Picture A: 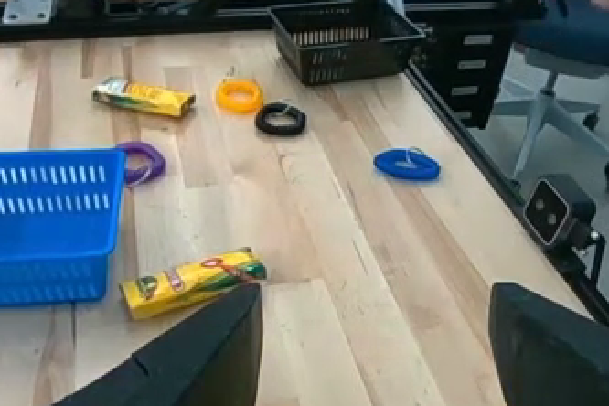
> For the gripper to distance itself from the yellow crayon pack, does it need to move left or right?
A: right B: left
A
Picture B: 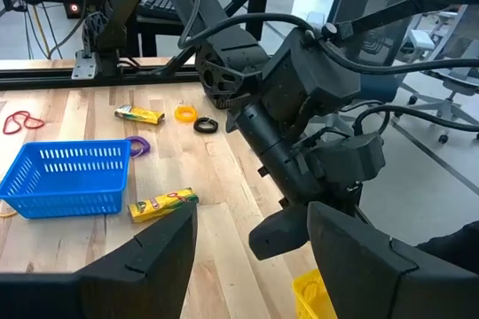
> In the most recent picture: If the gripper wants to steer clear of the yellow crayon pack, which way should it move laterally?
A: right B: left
A
